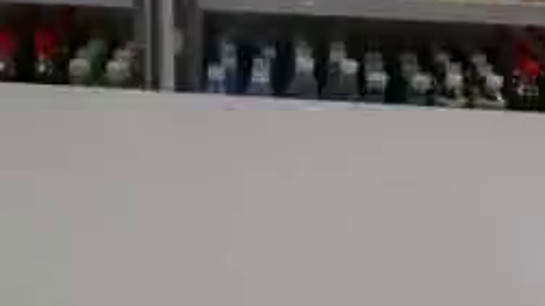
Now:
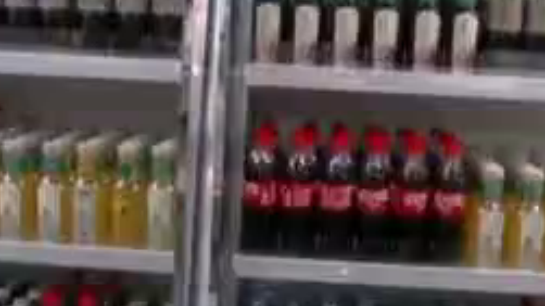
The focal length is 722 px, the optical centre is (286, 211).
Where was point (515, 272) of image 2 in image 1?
[495, 1]
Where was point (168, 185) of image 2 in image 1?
out of view
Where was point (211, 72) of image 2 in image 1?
out of view
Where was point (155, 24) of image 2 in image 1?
out of view
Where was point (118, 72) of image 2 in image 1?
out of view
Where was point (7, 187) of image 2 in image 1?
out of view
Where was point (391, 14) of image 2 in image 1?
out of view
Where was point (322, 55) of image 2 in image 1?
out of view
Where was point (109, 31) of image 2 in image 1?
out of view
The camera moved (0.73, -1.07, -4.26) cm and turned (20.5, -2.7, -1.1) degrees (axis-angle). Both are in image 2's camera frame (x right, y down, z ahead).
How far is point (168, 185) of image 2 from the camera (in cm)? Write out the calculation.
Same point in image 1: out of view, so can't triangulate
Estimated depth ≈ 136.6 cm
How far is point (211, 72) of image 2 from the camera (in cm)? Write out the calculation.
Same point in image 1: out of view, so can't triangulate
Estimated depth ≈ 123.5 cm
